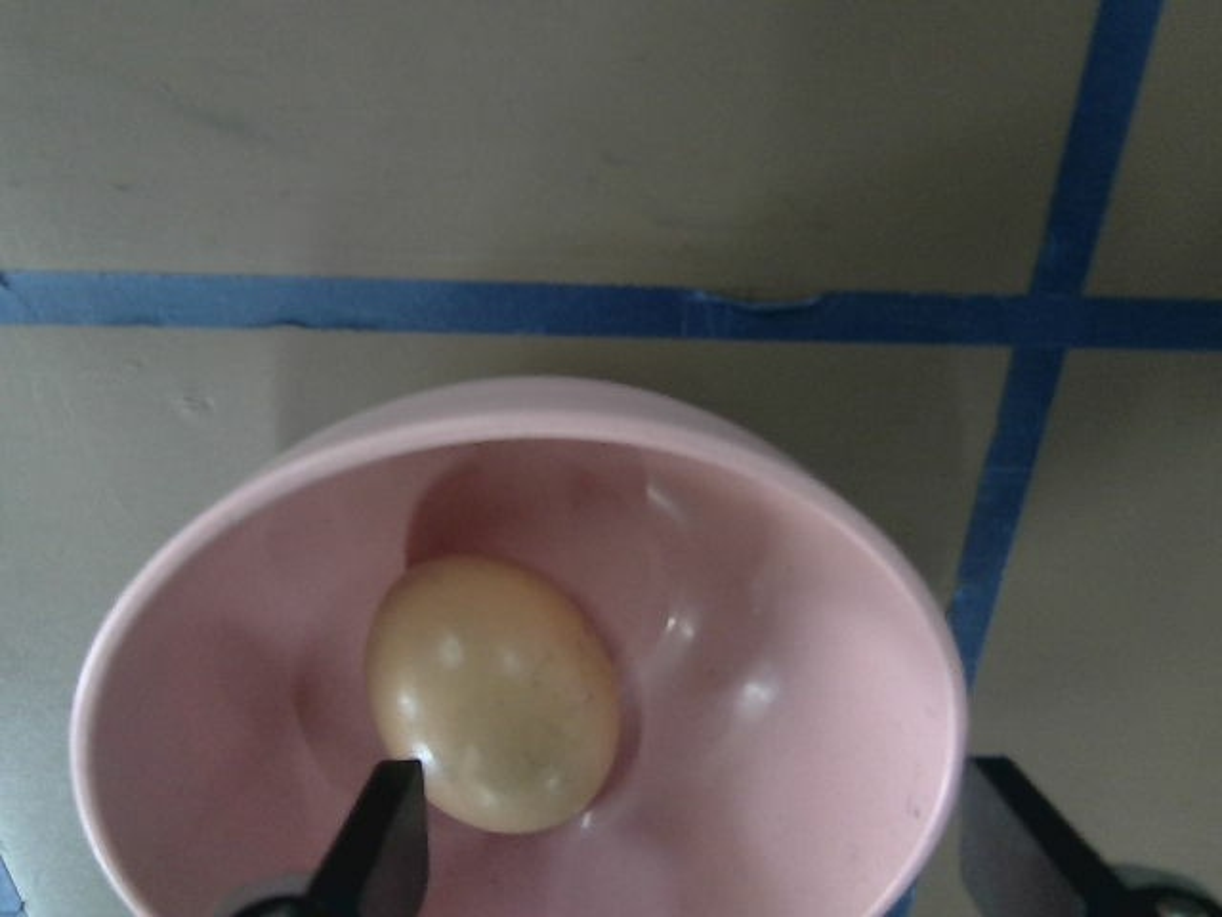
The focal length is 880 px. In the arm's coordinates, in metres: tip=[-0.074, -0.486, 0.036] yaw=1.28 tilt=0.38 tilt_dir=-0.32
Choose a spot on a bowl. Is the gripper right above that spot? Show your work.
Bowl: at (783, 782)
Going straight down, the gripper lands at: (678, 693)
Error right in the image ≈ 0.019 m
Error up in the image ≈ -0.006 m
Image right, in the arm's axes = (cos(yaw), sin(yaw)) = (cos(1.28), sin(1.28)) = (0.287, 0.958)
Image up, in the arm's axes = (-sin(yaw), cos(yaw)) = (-0.958, 0.287)
Move = error right × image right + error up × image up = 0.019 × (0.287, 0.958) + (-0.006) × (-0.958, 0.287) = (0.011, 0.016) m
New position = tip + move = (-0.074, -0.486) + (0.011, 0.016) = (-0.063, -0.470) m
Length of the move = √(0.011² + 0.016²) = 0.019 m
Lined up (within 0.02 m)? 0.019 < 0.02, so yes
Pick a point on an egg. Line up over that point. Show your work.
Egg: at (489, 677)
Going straight down, the gripper lands at: (678, 693)
Error right in the image ≈ -0.035 m
Error up in the image ≈ 0.017 m
Image right, in the arm's axes = (cos(yaw), sin(yaw)) = (cos(1.28), sin(1.28)) = (0.287, 0.958)
Image up, in the arm's axes = (-sin(yaw), cos(yaw)) = (-0.958, 0.287)
Move = error right × image right + error up × image up = -0.035 × (0.287, 0.958) + 0.017 × (-0.958, 0.287) = (-0.026, -0.029) m
New position = tip + move = (-0.074, -0.486) + (-0.026, -0.029) = (-0.100, -0.515) m
Length of the move = √((-0.026)² + (-0.029)²) = 0.039 m
Lined up already (within 0.02 m)? 0.039 ≥ 0.02, so no
